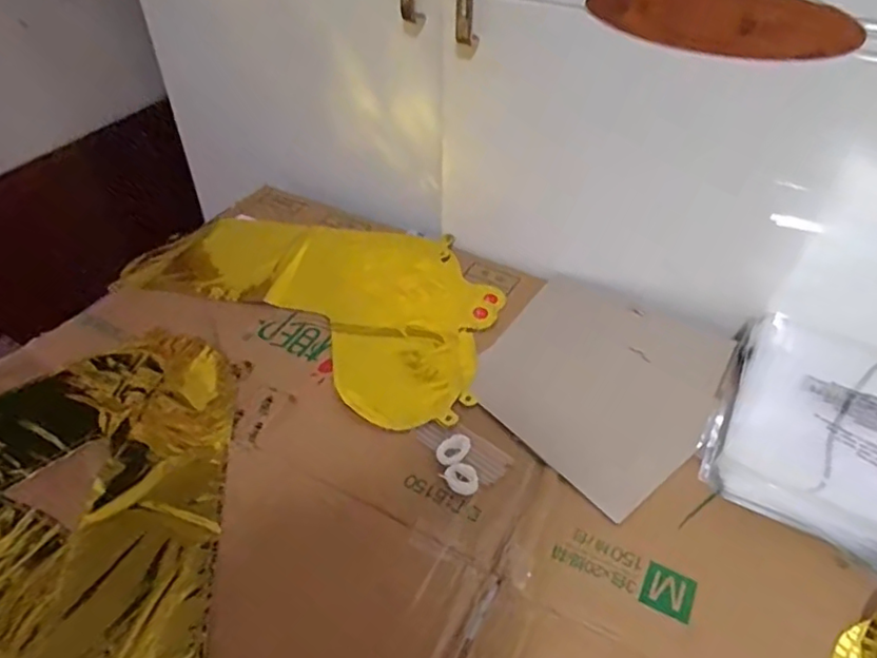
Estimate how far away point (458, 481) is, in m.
0.49
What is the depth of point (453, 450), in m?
0.51
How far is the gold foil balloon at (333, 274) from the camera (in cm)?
67.0
